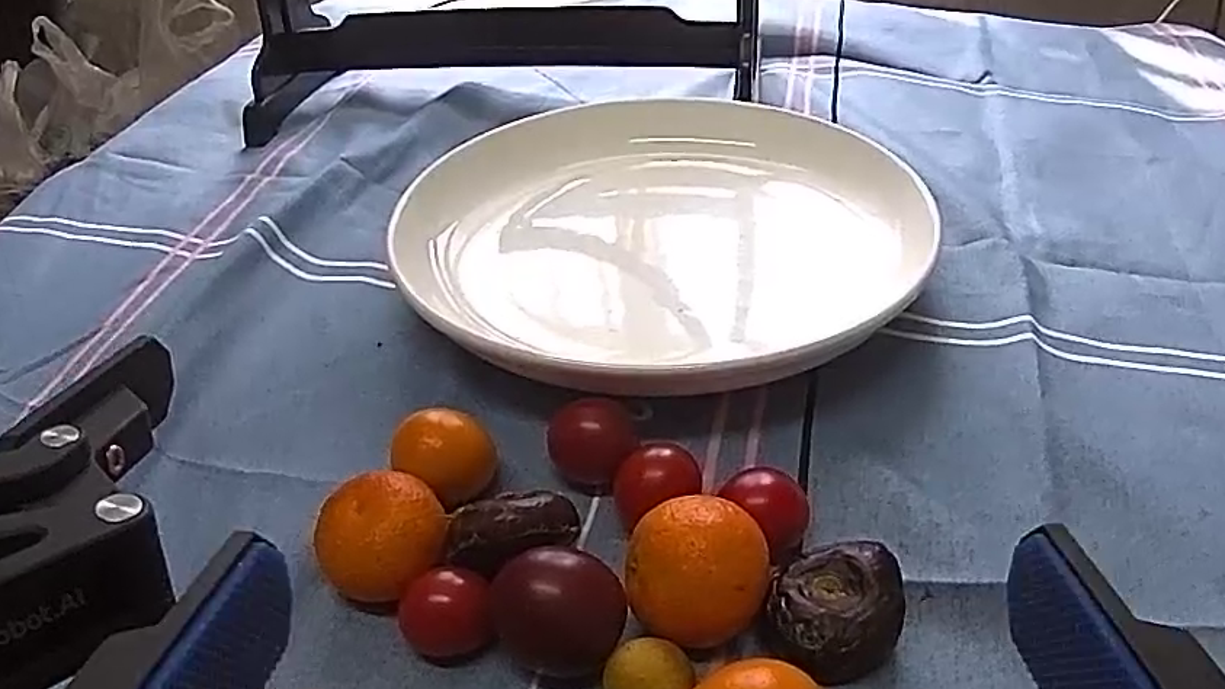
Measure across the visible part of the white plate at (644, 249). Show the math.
Actual size ≈ 24.5 cm
Edges: (388, 247), (936, 247)
Size in pixels = 936 − 388 = 548 px
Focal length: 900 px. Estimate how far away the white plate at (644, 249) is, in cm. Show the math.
Depth = focal length × actual size / size in pixels = 900 × 24.5 / 548 = 40.2 cm
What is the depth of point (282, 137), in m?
0.58
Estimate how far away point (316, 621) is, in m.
0.26
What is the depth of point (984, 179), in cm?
50.1
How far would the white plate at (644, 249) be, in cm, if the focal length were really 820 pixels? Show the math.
Depth = focal length × actual size / size in pixels = 820 × 24.5 / 548 = 36.7 cm
